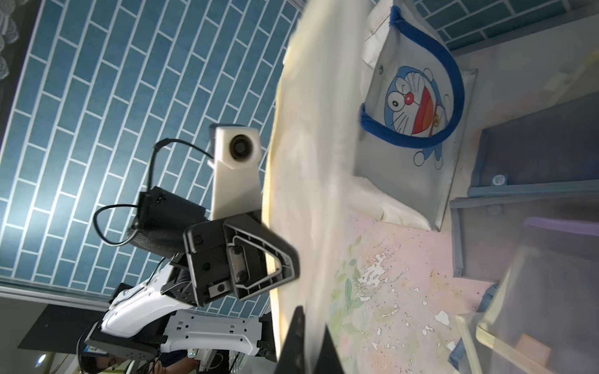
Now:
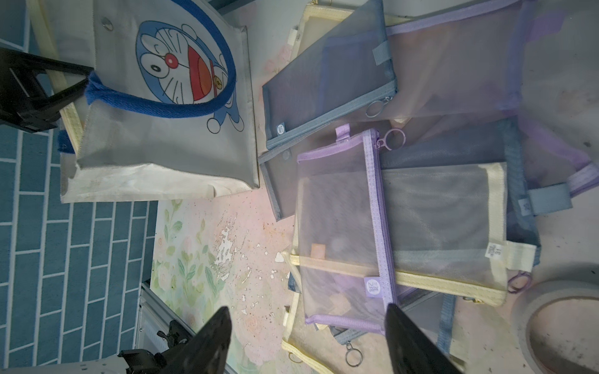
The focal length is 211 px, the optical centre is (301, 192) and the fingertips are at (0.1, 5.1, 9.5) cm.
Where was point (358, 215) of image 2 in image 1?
out of view
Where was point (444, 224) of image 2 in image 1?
out of view
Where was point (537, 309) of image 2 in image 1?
out of view
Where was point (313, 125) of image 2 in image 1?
[560, 188]
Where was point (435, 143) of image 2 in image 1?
out of view
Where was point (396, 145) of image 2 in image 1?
out of view
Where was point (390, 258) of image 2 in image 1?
out of view
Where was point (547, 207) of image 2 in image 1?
out of view
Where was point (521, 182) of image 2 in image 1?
out of view
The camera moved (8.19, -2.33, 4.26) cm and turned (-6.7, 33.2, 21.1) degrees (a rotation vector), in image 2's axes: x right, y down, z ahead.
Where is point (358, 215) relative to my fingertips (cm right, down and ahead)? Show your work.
Match in image 1: out of view, so can't triangulate
Depth by eye ≈ 24.8 cm
Right of the camera ≈ 6.7 cm
Down from the camera ≈ 2.4 cm
From the fingertips = (right, down, depth) - fingertips = (6.7, 2.4, 24.8) - (0.1, 5.1, 9.5) = (6.6, -2.7, 15.3) cm
If I closed now, would that point be between the fingertips? no
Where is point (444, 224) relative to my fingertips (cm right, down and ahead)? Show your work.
Match in image 1: out of view, so can't triangulate
Depth by eye ≈ 21.0 cm
Right of the camera ≈ 14.2 cm
Down from the camera ≈ 3.0 cm
From the fingertips = (right, down, depth) - fingertips = (14.2, 3.0, 21.0) - (0.1, 5.1, 9.5) = (14.1, -2.1, 11.5) cm
If I closed now, would that point be between the fingertips? no
